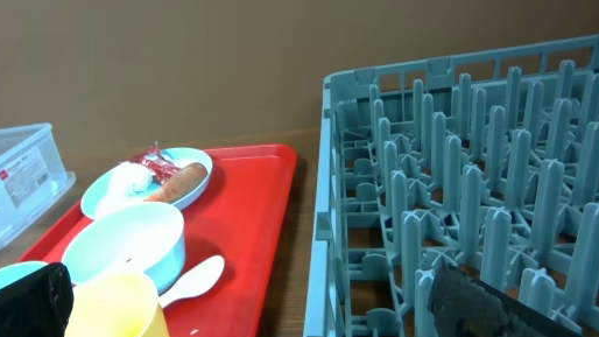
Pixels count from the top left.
Question: Is the carrot seen at 189,177 located at the right of the gripper, in this picture?
Answer: nope

Question: Is it an upward or downward move in the gripper's image to point at the yellow cup seen at 117,320?
Answer: down

Question: right of the claw: the yellow cup seen at 117,320?
Answer: nope

